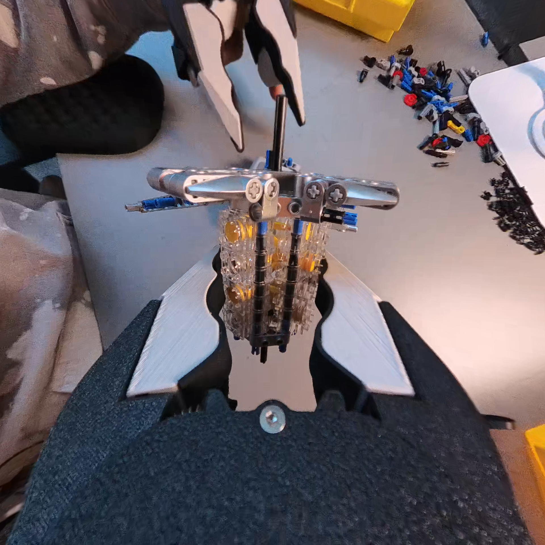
In terms of distance to the camera, between the point at (221, 63) and the point at (45, 233) the larger belongs to the point at (45, 233).
The point at (236, 142) lies at roughly 8.7 in from the camera.
Of the point at (477, 414) and the point at (295, 126), the camera is farther from the point at (295, 126).
From where the picture was taken, the point at (432, 303) is about 9.8 in away.
The depth of the point at (431, 193) is 10.6 in.
The distance separating the point at (221, 63) and the point at (431, 193) is roughly 10.1 in.
The segment joining the point at (432, 303) and the point at (236, 142) has a length of 10.4 in.
